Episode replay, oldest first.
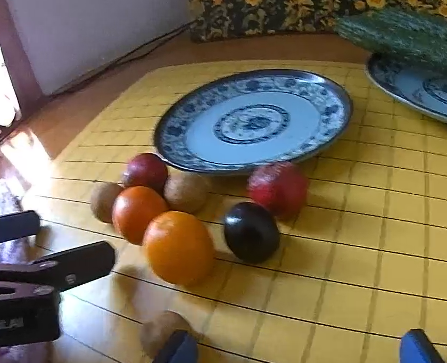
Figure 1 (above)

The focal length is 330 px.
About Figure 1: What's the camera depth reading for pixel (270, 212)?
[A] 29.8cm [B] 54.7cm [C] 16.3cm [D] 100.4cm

C

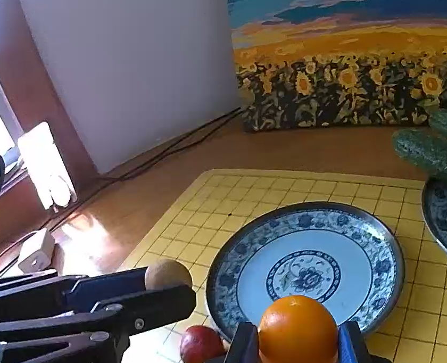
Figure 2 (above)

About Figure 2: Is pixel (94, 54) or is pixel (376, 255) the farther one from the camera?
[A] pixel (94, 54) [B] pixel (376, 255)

A

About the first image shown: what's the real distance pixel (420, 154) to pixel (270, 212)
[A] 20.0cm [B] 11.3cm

B

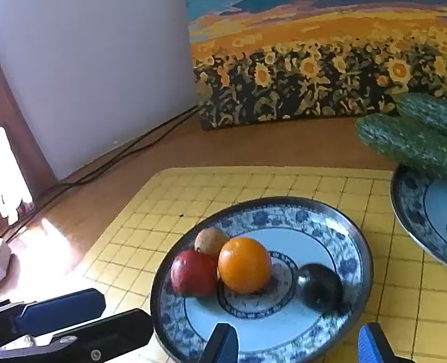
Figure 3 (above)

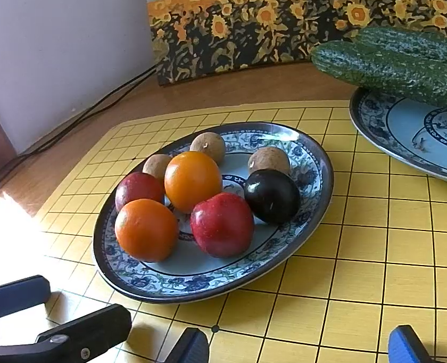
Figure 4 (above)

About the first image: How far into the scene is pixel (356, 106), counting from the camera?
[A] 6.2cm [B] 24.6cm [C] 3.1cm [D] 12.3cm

B

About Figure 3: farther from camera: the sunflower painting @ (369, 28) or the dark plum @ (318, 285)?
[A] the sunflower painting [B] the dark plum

A

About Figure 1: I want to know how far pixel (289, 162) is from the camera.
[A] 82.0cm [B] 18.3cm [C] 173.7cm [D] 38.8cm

B

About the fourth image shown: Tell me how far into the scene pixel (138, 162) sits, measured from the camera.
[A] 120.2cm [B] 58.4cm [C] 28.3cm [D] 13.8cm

C

